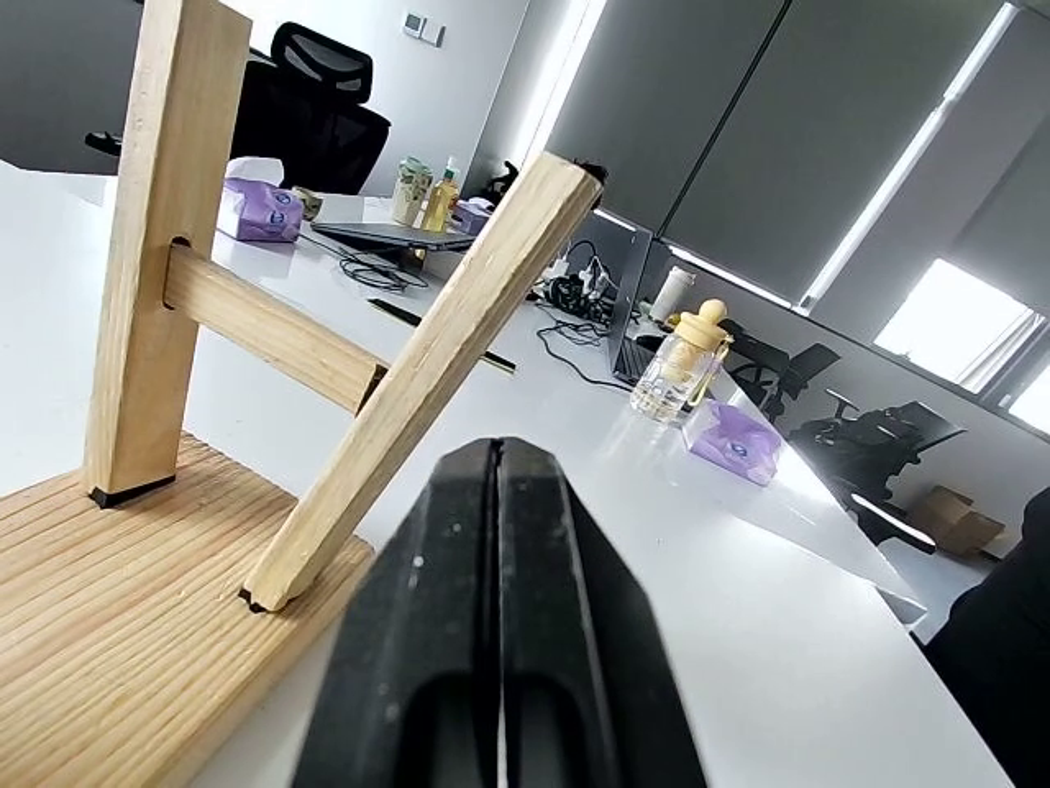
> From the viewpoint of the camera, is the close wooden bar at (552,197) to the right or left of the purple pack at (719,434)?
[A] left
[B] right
A
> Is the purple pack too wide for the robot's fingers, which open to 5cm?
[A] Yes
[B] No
A
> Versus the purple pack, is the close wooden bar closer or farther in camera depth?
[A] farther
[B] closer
B
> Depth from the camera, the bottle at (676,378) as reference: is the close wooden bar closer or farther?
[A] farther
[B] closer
B
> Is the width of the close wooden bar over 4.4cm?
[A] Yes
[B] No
B
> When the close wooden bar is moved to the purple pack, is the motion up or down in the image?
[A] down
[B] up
A
